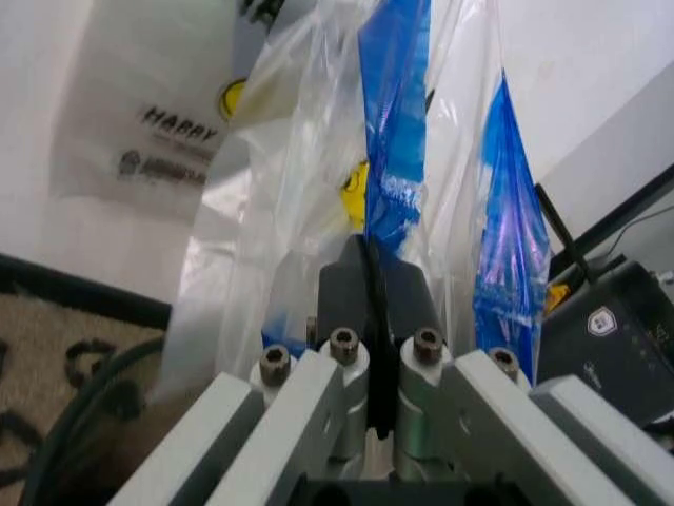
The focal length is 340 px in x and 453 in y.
Work out how far the surface at x=172, y=286 is from the camera's viewpoint.
0.544 metres
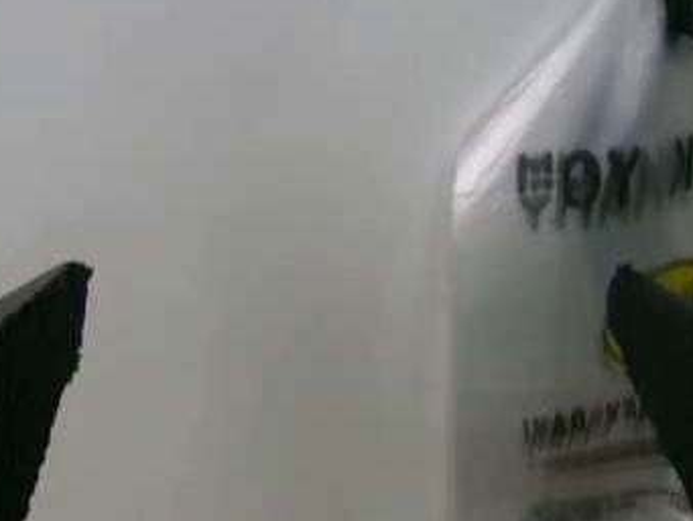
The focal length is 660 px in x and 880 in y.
Work out how far the surface at x=244, y=202 is from the camera's viewpoint.
0.486 metres
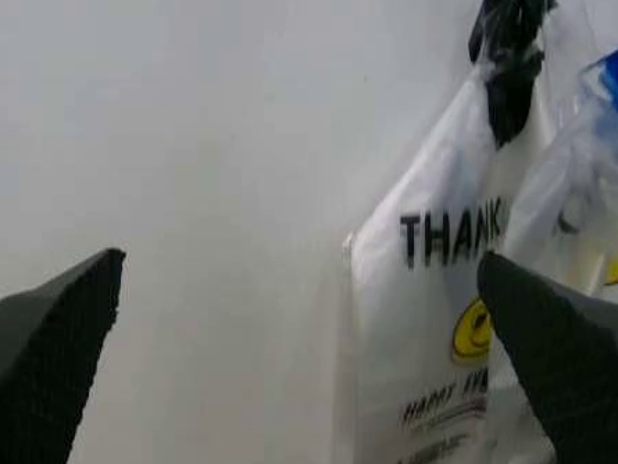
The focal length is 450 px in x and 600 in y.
Work out how far the surface at x=225, y=74 is from the camera's viewpoint.
0.455 metres
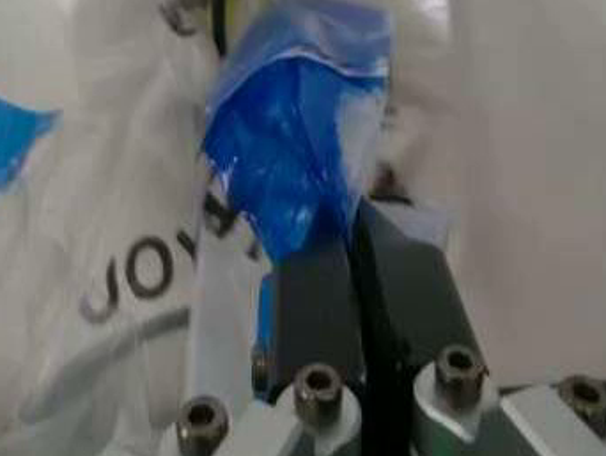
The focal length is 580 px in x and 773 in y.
Work out how far the surface at x=578, y=25 is from the camera's viewpoint.
0.410 metres
